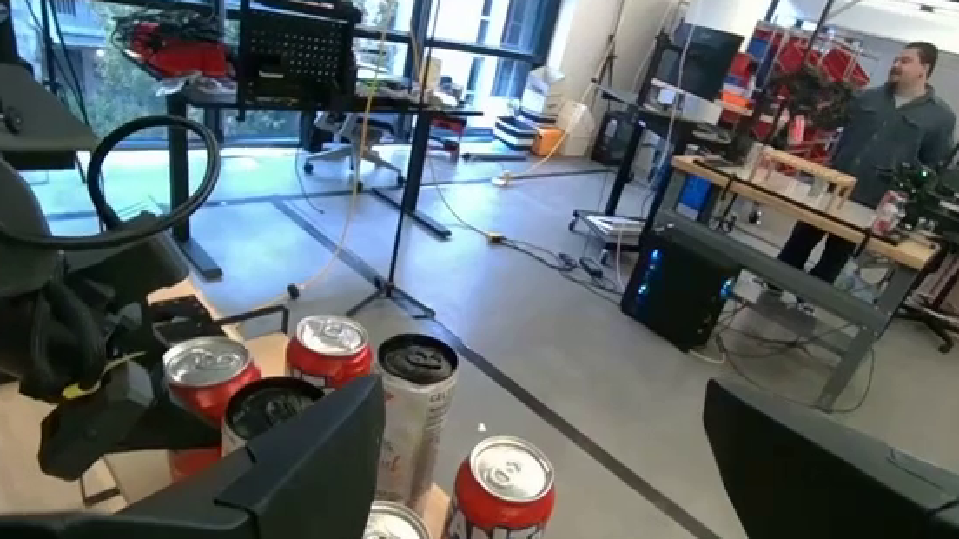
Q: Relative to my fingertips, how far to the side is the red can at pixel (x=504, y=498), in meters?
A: left by 0.012
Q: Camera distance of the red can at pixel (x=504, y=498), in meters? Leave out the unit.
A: 0.334
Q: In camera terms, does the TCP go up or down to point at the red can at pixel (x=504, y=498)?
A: down
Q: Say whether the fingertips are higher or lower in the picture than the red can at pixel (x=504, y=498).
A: higher
